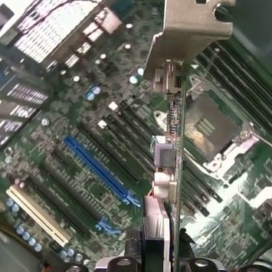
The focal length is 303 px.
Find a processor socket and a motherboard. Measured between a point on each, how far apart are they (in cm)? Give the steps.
Processor socket: pixel (215, 123), depth ≈ 33.0 cm
Motherboard: pixel (90, 112), depth ≈ 33.1 cm
Difference across the image ≈ 13.8 cm
Depth difference = 33.1 - 33.0 = 0.1 cm
Distance = sqrt(difference across the image^2 + depth difference^2) = sqrt(13.8^2 + 0.1^2) = 13.8 cm
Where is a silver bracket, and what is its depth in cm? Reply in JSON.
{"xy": [193, 13], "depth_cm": 9.7}
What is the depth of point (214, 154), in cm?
33.1
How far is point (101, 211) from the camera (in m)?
0.335
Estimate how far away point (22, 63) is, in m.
0.260
